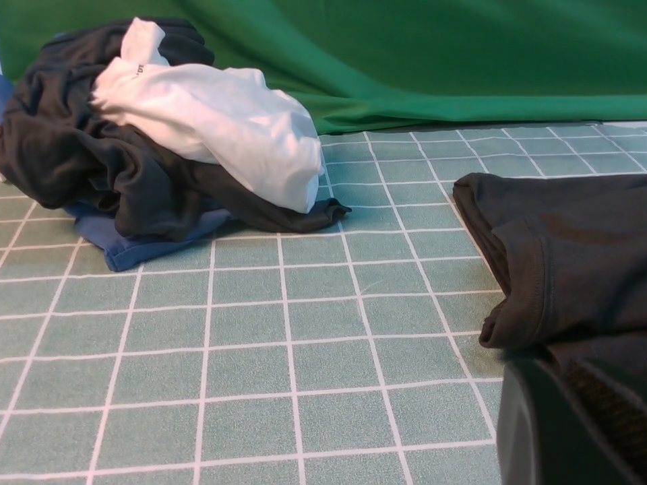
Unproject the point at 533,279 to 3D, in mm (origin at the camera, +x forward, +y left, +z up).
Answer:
(335, -115, -21)

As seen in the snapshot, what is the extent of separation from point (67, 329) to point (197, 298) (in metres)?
0.078

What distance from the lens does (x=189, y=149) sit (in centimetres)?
41.9

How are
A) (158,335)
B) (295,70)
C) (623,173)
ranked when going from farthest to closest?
(295,70) → (623,173) → (158,335)

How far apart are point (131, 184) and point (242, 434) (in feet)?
0.595

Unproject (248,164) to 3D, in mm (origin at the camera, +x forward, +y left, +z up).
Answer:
(415, 51, 54)

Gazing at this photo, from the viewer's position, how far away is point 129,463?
28.2 centimetres

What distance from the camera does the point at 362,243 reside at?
17.53 inches

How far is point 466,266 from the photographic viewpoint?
422mm

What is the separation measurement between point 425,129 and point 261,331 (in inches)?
13.39

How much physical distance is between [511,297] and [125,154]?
0.840 feet

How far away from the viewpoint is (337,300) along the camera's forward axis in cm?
38.6

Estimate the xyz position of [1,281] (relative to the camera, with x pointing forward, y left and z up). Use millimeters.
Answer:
(399, 211, -25)

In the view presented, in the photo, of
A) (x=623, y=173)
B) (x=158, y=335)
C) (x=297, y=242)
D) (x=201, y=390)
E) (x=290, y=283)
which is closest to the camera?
(x=201, y=390)

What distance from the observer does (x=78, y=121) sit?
401mm

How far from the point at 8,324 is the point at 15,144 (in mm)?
118

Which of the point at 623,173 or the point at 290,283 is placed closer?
the point at 290,283

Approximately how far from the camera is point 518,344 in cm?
33.2

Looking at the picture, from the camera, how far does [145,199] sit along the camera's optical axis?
1.312 ft

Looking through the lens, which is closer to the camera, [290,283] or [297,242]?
[290,283]

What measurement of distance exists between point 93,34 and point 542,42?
1.419 feet

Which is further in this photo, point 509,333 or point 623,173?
point 623,173

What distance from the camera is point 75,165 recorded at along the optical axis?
401 millimetres
